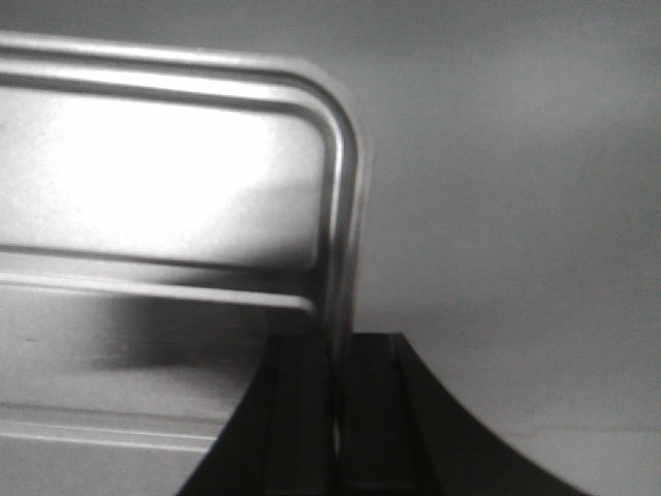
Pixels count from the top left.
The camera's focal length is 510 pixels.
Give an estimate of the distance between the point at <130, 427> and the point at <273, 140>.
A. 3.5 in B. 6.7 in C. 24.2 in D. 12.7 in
A
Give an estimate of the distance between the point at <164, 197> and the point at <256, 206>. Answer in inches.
0.9 in.
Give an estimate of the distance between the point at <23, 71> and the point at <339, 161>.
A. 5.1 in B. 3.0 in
B
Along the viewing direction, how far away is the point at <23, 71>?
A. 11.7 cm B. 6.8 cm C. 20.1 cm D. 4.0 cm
A
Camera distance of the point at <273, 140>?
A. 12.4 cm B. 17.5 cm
A
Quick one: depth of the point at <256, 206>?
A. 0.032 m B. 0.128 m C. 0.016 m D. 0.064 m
B
